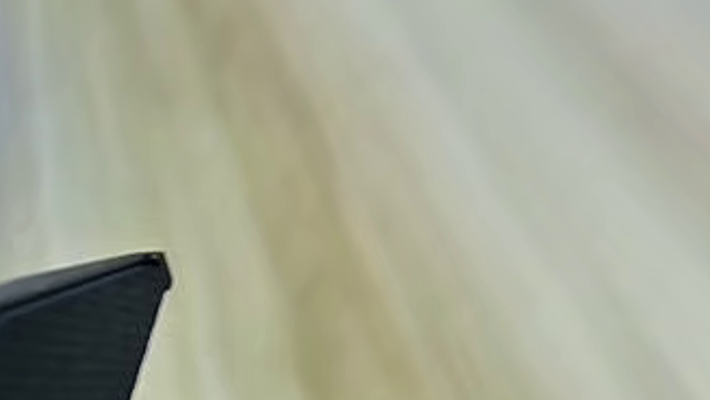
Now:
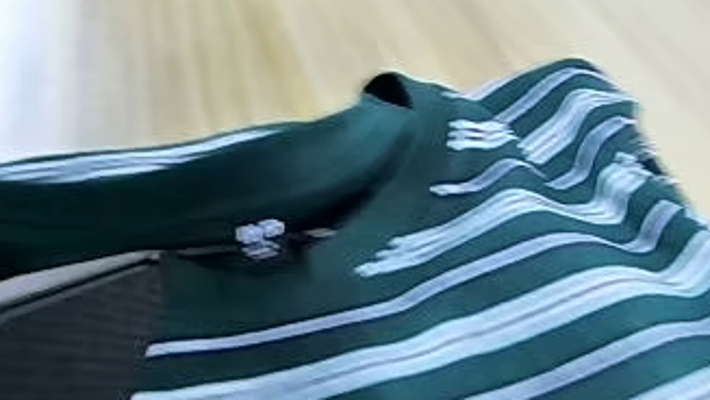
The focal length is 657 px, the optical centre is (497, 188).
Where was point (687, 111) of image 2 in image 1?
[548, 270]
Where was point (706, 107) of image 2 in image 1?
[573, 263]
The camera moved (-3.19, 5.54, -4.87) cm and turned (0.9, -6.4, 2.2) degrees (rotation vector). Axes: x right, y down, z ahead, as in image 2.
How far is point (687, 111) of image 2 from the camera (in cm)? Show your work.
In image 1: (548, 270)
Lens distortion: small
Corrected for the turn = (548, 270) rotated by (-0.9, 6.4, -2.2) degrees = (626, 278)
Shift in y = 278 - 111 = 167 px
Pixels from centre = 278 - 188 = 90 px
Depth = (focal length · move down - pixels from centre · move ahead) / shift = (657 · 5.54 - 90 · (-4.87)) / 167 = (3639.78 - (-438.3)) / 167 = 4078.08 / 167 = 24.4 cm
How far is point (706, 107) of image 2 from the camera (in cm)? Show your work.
In image 1: (573, 263)
Lens distortion: small
Corrected for the turn = (573, 263) rotated by (-0.9, 6.4, -2.2) degrees = (652, 271)
Shift in y = 271 - 107 = 164 px
Pixels from centre = 271 - 188 = 83 px
Depth = (focal length · move down - pixels from centre · move ahead) / shift = (657 · 5.54 - 83 · (-4.87)) / 164 = (3639.78 - (-404.21)) / 164 = 4043.99 / 164 = 24.7 cm
